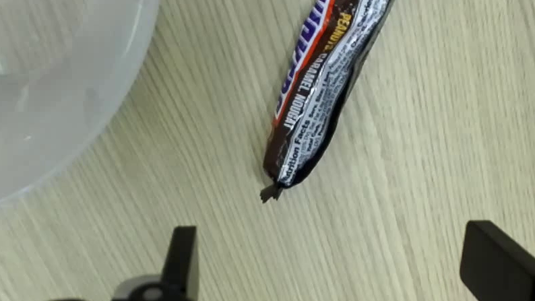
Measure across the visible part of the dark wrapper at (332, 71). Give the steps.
Actual span ≈ 3.3 cm
Edge pixels: (293, 54), (355, 82)
Apparent span = √((355 - 293)² + (82 - 54)²) = 68 px
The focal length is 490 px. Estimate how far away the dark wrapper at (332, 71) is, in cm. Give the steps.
Distance from the camera = focal length × actual span / apparent span = 490 × 3.3 / 68 = 23.8 cm
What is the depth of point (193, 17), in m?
0.246
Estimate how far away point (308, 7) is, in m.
0.244
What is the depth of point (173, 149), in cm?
26.5
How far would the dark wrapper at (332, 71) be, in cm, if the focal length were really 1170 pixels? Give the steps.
Distance from the camera = focal length × actual span / apparent span = 1170 × 3.3 / 68 = 56.8 cm
